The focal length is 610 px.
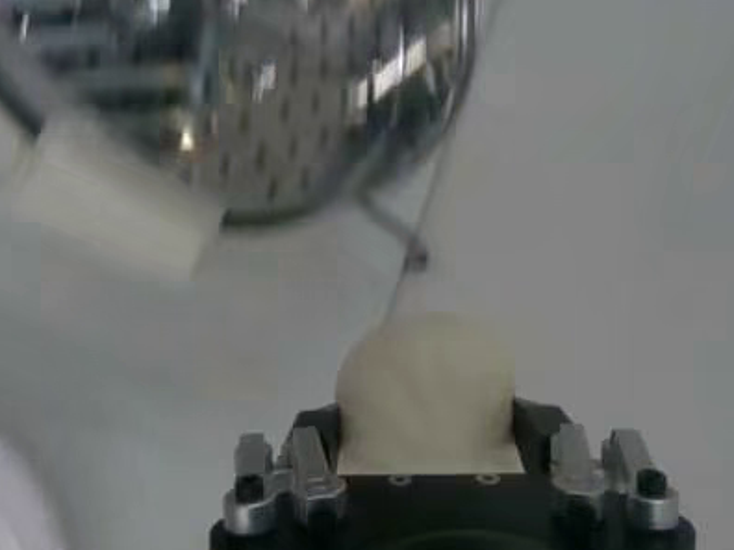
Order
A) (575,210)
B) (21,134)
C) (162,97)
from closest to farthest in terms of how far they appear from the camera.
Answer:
(21,134) → (162,97) → (575,210)

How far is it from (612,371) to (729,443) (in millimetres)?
215

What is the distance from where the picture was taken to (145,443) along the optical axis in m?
0.470

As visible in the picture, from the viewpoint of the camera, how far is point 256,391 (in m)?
0.524

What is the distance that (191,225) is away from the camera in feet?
0.981

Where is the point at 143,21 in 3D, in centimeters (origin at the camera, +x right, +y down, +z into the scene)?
(-12.4, -14.1, 34.6)

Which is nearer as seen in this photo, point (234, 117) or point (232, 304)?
point (234, 117)

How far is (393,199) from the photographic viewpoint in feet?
2.055

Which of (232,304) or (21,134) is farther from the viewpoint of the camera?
(232,304)

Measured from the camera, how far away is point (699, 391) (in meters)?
0.727

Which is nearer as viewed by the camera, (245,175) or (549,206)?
(245,175)

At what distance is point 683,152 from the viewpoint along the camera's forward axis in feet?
2.452

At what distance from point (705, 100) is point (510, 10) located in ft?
0.950

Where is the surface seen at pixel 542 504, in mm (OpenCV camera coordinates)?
(45, 58, 153)

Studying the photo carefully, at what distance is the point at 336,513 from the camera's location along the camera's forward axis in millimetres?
150

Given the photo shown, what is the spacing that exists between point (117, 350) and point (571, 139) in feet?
1.738

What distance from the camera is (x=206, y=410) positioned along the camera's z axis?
0.499 meters

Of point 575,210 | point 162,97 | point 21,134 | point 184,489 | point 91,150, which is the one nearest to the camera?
point 91,150

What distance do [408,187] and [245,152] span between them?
289mm

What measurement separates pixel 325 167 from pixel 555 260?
35.6 centimetres

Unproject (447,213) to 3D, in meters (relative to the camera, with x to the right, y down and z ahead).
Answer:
(0.084, -0.063, 0.630)

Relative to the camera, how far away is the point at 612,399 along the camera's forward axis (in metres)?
0.672

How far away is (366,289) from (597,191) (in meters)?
0.298
